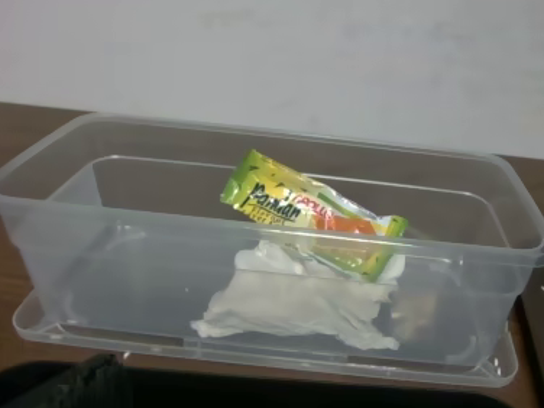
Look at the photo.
The gap between the jaw tips and the snack wrapper at [285, 200] is about 25.9 cm.
